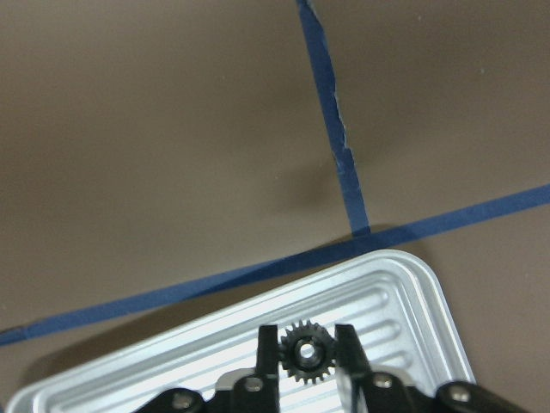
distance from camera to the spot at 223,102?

about 205 mm

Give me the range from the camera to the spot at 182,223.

about 216 mm

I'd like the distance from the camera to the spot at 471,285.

about 217 mm

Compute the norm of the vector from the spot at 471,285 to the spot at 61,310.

about 229 mm

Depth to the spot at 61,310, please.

about 227 mm

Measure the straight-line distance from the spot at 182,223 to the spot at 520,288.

about 187 mm

